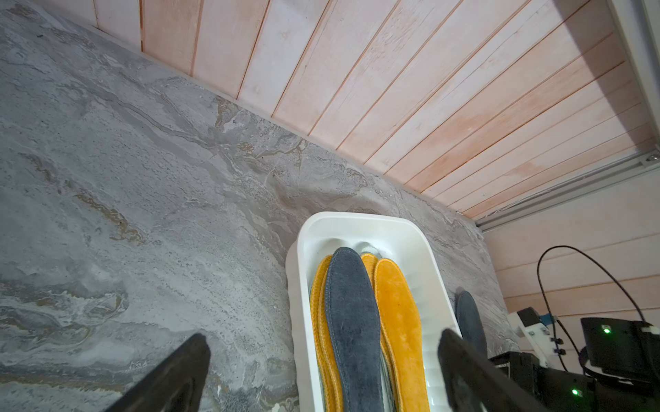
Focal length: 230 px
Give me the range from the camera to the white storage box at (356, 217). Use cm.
31.0 cm

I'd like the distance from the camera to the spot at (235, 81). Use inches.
14.6 in

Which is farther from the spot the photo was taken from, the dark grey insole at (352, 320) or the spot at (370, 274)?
The spot at (370, 274)

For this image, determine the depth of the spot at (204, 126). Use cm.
31.9 cm

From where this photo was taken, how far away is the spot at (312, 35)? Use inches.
12.7 in

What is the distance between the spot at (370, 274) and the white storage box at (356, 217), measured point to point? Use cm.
8.8 cm

